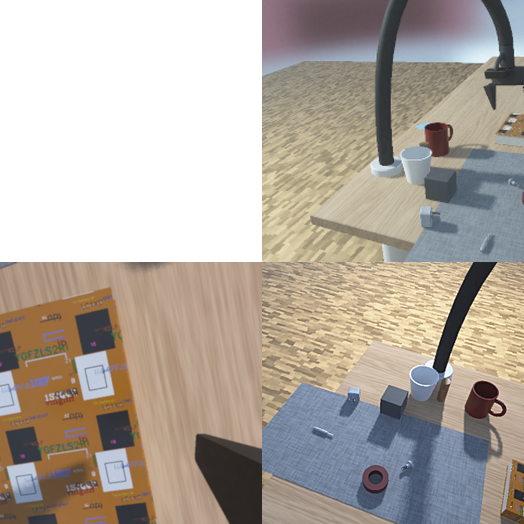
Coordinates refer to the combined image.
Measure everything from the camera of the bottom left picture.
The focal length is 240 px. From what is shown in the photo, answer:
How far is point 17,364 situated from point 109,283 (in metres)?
0.090

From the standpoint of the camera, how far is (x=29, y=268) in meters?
0.179

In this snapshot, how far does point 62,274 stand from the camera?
0.180 m

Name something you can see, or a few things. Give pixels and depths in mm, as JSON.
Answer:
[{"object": "book", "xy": [51, 413], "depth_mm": 161}]

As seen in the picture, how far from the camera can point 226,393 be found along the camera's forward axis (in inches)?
7.52

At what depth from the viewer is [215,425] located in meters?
0.195

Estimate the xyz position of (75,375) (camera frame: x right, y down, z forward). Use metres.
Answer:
(-0.037, -0.012, 0.157)

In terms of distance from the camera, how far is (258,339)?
0.185 metres

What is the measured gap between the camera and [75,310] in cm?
15.1

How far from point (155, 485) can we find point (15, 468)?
110 millimetres

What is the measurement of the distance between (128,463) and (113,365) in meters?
0.067

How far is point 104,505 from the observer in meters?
0.170

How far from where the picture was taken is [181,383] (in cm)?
19.0

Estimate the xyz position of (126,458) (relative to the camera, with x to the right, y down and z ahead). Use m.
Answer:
(-0.003, 0.044, 0.165)
